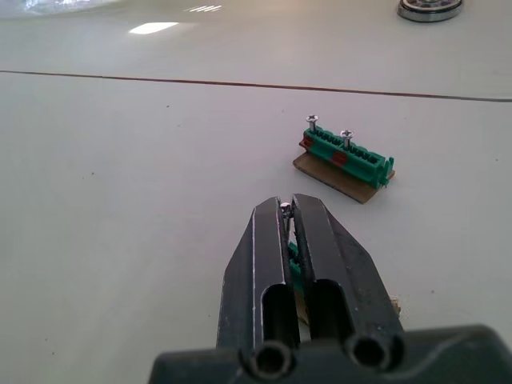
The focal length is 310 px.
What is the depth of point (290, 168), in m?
0.172
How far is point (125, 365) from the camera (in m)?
0.111
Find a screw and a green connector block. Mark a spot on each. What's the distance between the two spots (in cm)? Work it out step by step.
Screw: pixel (347, 135), depth: about 15.3 cm
Green connector block: pixel (366, 166), depth: about 14.7 cm
Offset in the image plane: about 1.7 cm
Depth offset = 15.3 - 14.7 = 0.6 cm
Total distance = sqrt(offset in the image plane^2 + depth offset^2) = sqrt(1.7^2 + 0.6^2) = 1.8 cm
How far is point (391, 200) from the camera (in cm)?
15.1
